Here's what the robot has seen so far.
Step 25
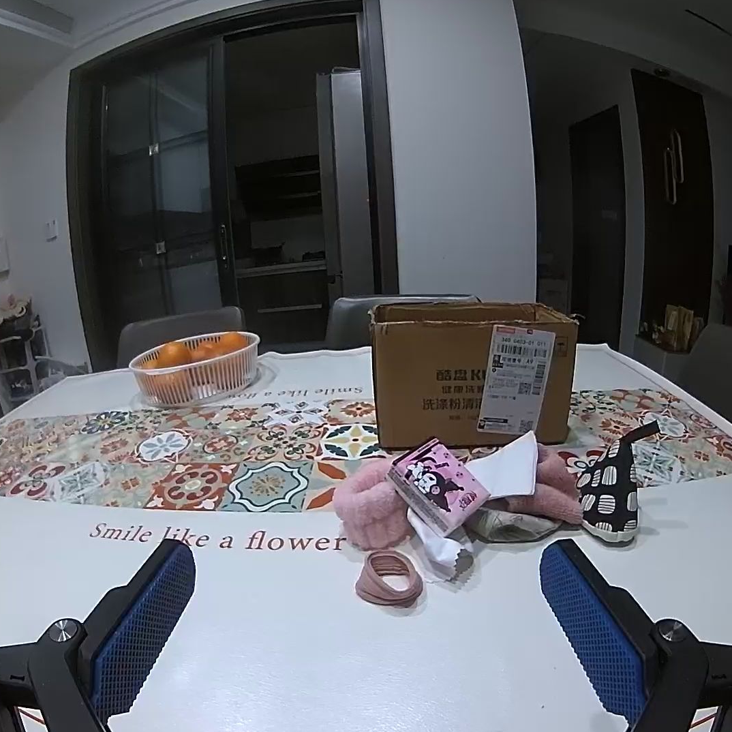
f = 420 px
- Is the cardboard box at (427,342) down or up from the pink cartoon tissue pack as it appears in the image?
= up
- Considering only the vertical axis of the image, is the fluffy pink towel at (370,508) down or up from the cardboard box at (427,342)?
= down
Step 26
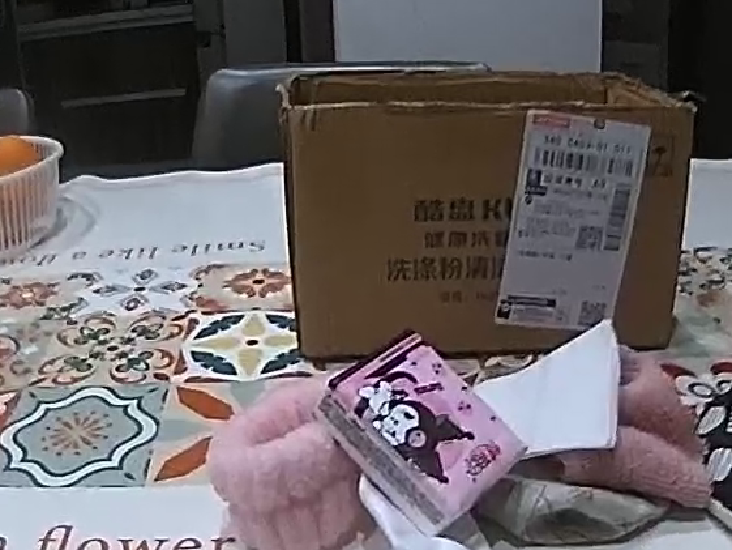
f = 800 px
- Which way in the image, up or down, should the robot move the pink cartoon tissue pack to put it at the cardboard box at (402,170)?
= up
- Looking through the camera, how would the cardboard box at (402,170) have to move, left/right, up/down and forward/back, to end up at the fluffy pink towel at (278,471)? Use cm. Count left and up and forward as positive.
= 6.5, -13.9, -11.2
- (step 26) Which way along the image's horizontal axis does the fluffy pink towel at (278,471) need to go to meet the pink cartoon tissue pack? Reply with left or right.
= right
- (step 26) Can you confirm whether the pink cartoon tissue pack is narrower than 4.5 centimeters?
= no
